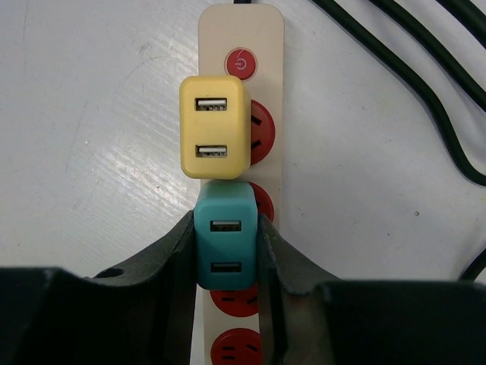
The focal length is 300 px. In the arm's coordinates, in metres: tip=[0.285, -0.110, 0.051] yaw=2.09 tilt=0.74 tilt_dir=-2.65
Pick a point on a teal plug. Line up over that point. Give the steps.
Teal plug: pixel (225, 255)
Where the gripper would land: (230, 219)
Error right in the image ≈ -0.002 m
Error up in the image ≈ -0.009 m
Image right, in the arm's axes = (cos(yaw), sin(yaw)) = (cos(2.09), sin(2.09)) = (-0.496, 0.868)
Image up, in the arm's axes = (-sin(yaw), cos(yaw)) = (-0.868, -0.496)
Move = error right × image right + error up × image up = -0.002 × (-0.496, 0.868) + (-0.009) × (-0.868, -0.496) = (0.009, 0.003) m
Goal = tip + move = (0.285, -0.110) + (0.009, 0.003) = (0.294, -0.107) m
Distance to move = √(0.009² + 0.003²) = 0.009 m
Lined up to begin with (within 0.02 m)? 0.009 < 0.02, so yes
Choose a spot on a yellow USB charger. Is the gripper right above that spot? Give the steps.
Yellow USB charger: pixel (215, 128)
Where the gripper would land: (230, 219)
Error right in the image ≈ -0.006 m
Error up in the image ≈ 0.044 m
Image right, in the arm's axes = (cos(yaw), sin(yaw)) = (cos(2.09), sin(2.09)) = (-0.496, 0.868)
Image up, in the arm's axes = (-sin(yaw), cos(yaw)) = (-0.868, -0.496)
Move = error right × image right + error up × image up = -0.006 × (-0.496, 0.868) + 0.044 × (-0.868, -0.496) = (-0.035, -0.027) m
Goal = tip + move = (0.285, -0.110) + (-0.035, -0.027) = (0.250, -0.137) m
Distance to move = √((-0.035)² + (-0.027)²) = 0.044 m
Lined up (within 0.02 m)? 0.044 ≥ 0.02, so no
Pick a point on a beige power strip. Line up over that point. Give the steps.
Beige power strip: pixel (241, 30)
Where the gripper would land: (230, 219)
Error right in the image ≈ 0.004 m
Error up in the image ≈ 0.096 m
Image right, in the arm's axes = (cos(yaw), sin(yaw)) = (cos(2.09), sin(2.09)) = (-0.496, 0.868)
Image up, in the arm's axes = (-sin(yaw), cos(yaw)) = (-0.868, -0.496)
Move = error right × image right + error up × image up = 0.004 × (-0.496, 0.868) + 0.096 × (-0.868, -0.496) = (-0.085, -0.044) m
Goal = tip + move = (0.285, -0.110) + (-0.085, -0.044) = (0.200, -0.154) m
Distance to move = √((-0.085)² + (-0.044)²) = 0.096 m
Lined up to begin with (within 0.02 m)? 0.096 ≥ 0.02, so no
